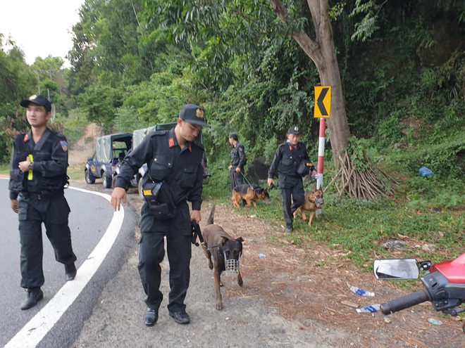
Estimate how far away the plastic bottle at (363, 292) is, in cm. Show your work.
Endpoints: (349, 288), (374, 296)
True size: about 29.2 cm
Apparent size = sqrt((374 - 349)^2 + (296 - 288)^2) = 26 px
Focal length: about 340 px
Distance = focal length * true size / apparent size = 340 * 29.2 / 26 = 381.8 cm
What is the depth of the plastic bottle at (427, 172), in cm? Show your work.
Endpoints: (418, 172), (433, 172)
True size: about 36.9 cm
Apparent size = 433 - 418 = 15 px
Distance = focal length * true size / apparent size = 340 * 36.9 / 15 = 836.4 cm
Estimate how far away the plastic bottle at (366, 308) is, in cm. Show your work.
Endpoints: (356, 311), (379, 307)
True size: about 23.7 cm
Apparent size = sqrt((379 - 356)^2 + (311 - 307)^2) = 23 px
Distance = focal length * true size / apparent size = 340 * 23.7 / 23 = 350.3 cm
